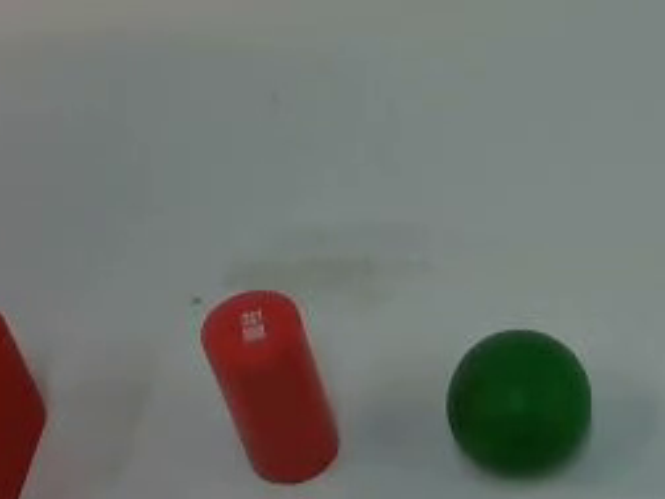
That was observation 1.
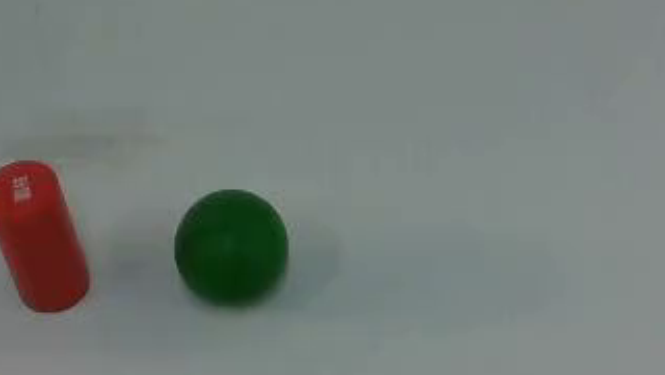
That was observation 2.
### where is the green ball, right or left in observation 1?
right

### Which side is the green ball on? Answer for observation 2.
left

